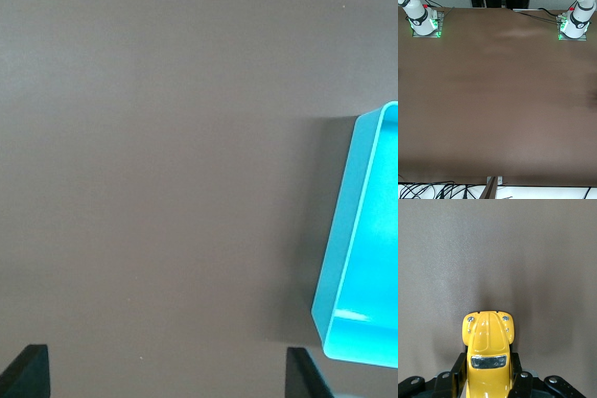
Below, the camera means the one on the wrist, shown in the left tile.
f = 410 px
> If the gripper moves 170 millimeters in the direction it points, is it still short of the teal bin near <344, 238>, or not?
yes
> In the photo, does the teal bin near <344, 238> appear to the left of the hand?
no
